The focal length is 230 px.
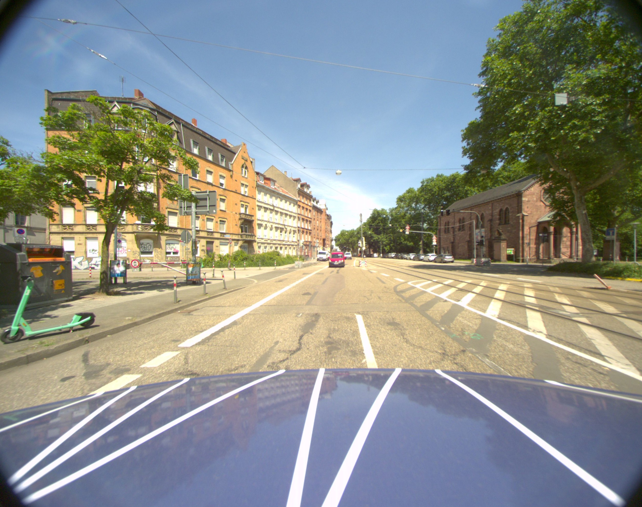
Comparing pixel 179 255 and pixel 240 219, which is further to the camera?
pixel 240 219

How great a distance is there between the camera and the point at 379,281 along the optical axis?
11.5m

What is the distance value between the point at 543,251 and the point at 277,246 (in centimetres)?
4080

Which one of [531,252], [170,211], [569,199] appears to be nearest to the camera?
[569,199]

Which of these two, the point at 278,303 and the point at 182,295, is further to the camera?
the point at 182,295

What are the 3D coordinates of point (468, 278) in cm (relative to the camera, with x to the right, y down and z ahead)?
(810, 123, 1250)

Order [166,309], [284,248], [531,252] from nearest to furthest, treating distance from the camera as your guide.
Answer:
[166,309] < [531,252] < [284,248]

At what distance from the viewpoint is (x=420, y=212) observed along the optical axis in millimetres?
62735

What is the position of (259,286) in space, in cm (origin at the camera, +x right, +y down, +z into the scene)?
(-348, 166, 1245)

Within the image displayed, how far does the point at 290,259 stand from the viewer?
116ft

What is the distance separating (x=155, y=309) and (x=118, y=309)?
1128 mm

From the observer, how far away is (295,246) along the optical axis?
54.2 meters

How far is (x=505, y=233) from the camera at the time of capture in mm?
33084

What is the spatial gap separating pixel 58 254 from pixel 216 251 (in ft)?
90.7

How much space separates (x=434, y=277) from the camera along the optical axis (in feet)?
42.3

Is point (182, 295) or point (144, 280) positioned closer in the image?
point (182, 295)

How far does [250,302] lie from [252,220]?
109 ft

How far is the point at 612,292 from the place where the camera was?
27.0 ft

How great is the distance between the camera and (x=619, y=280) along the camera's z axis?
12.0 m

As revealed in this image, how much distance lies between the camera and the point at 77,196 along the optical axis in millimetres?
8102

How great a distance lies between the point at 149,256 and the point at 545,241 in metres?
50.3

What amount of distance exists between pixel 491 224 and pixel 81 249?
53.5 m

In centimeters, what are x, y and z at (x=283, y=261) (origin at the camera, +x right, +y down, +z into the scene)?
(-527, 77, 3055)
